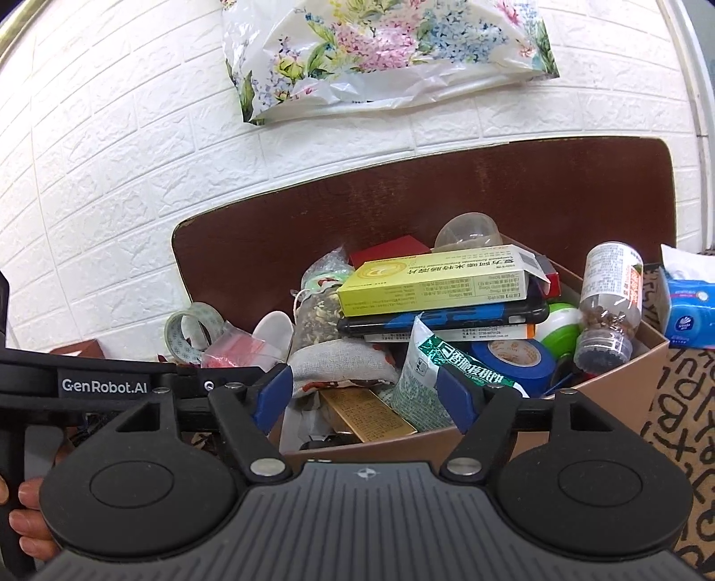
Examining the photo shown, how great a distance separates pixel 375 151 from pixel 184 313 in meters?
0.350

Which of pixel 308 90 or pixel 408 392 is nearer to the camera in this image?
pixel 408 392

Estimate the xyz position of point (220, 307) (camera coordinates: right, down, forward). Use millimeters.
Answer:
(-220, 28, 470)

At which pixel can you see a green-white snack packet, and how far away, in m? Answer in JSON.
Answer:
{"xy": [425, 380], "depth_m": 0.173}

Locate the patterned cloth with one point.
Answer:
[684,402]

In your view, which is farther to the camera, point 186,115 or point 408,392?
point 186,115

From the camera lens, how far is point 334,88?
0.380 meters

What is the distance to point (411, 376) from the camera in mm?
182

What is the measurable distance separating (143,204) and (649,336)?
24.62 inches

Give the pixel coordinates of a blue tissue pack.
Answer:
[688,309]

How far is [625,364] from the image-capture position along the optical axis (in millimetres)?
149

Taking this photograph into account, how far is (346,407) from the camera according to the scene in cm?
20.8

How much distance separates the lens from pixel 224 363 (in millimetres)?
370

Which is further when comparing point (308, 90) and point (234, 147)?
point (234, 147)

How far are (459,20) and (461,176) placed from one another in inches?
8.60

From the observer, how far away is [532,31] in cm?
32.4

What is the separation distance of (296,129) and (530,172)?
0.329 m

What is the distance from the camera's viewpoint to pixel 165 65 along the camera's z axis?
36.2cm

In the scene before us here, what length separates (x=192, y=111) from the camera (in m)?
0.392

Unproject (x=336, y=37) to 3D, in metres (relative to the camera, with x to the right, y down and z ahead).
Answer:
(-0.038, -0.317, 0.333)
